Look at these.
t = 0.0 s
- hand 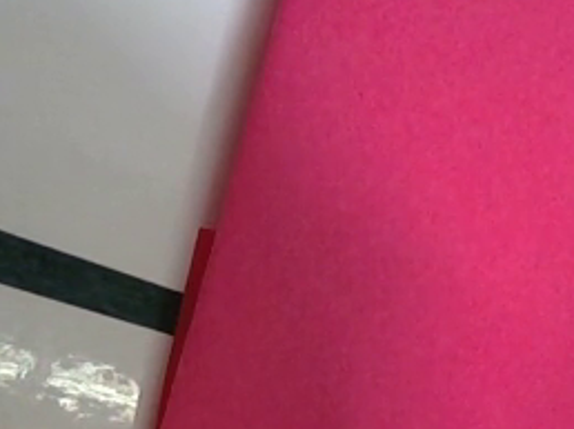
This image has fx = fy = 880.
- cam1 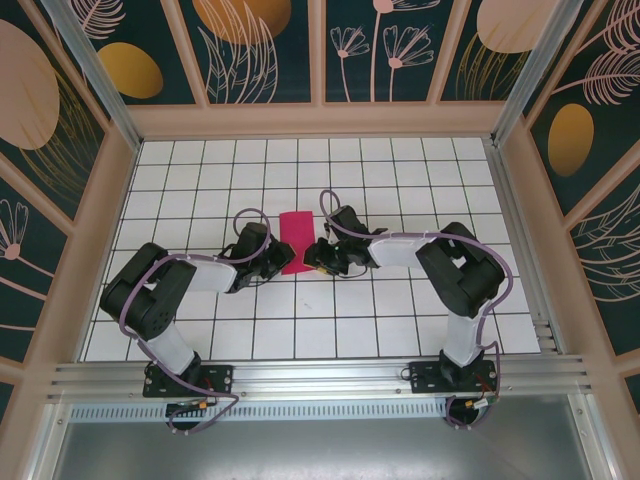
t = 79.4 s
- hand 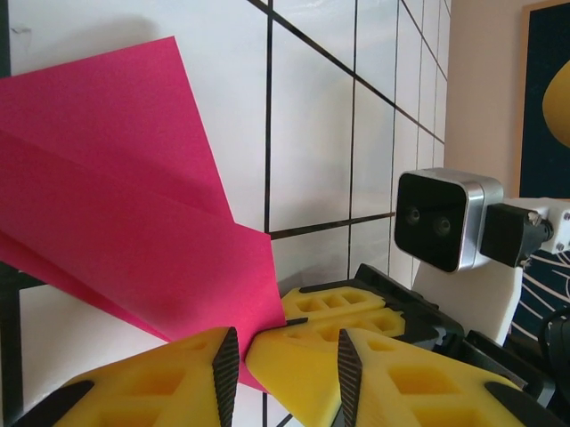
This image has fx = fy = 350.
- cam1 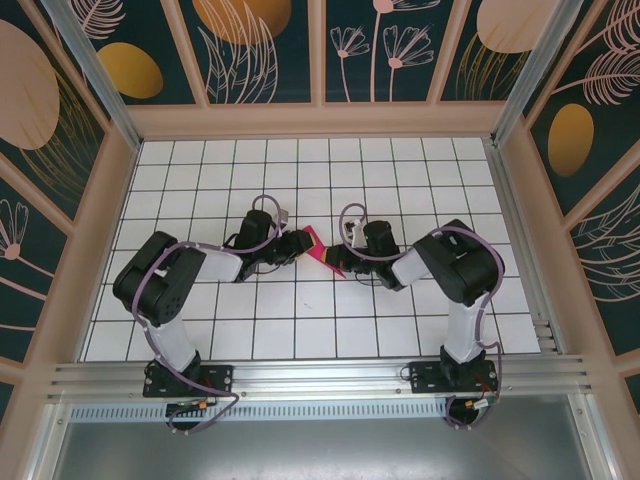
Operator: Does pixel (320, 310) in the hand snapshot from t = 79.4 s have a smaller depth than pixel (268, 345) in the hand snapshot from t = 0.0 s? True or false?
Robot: false
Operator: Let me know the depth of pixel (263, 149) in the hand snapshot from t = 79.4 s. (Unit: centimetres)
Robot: 15.6 centimetres
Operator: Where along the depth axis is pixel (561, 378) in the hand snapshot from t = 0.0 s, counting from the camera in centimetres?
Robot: 11.4 centimetres
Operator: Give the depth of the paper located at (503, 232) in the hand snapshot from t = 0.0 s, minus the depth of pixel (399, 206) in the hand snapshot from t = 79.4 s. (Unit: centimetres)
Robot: -7.0 centimetres
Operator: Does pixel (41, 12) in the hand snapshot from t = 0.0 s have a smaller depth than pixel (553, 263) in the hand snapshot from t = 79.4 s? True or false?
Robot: true
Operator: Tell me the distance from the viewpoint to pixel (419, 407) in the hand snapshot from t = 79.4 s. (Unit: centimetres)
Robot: 5.7 centimetres
